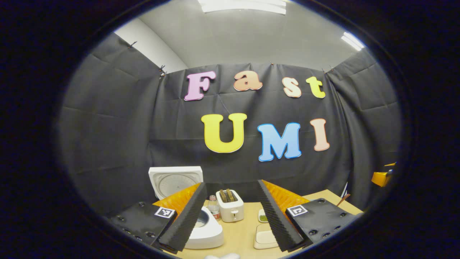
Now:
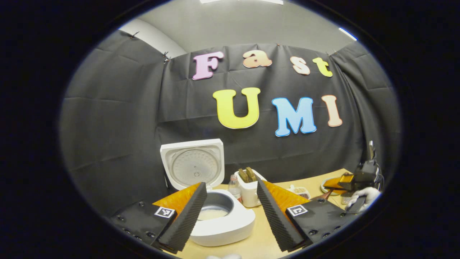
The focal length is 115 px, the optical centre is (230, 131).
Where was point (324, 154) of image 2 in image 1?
[308, 177]
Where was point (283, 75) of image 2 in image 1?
[272, 98]
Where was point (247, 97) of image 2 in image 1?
[233, 123]
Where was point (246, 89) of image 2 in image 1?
[233, 115]
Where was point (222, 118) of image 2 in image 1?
[208, 143]
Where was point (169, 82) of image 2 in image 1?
[163, 101]
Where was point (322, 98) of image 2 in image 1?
[311, 122]
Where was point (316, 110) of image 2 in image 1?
[302, 135]
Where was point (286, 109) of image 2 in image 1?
[271, 136]
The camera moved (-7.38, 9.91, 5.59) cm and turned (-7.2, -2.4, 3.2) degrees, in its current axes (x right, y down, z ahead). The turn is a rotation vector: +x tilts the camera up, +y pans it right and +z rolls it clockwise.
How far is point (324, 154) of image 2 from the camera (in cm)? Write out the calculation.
Same point in image 1: (308, 177)
Lens distortion: too large to triangulate
Estimated depth ≈ 77.0 cm
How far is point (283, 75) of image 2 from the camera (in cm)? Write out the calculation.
Same point in image 1: (272, 98)
Lens distortion: too large to triangulate
Estimated depth ≈ 81.8 cm
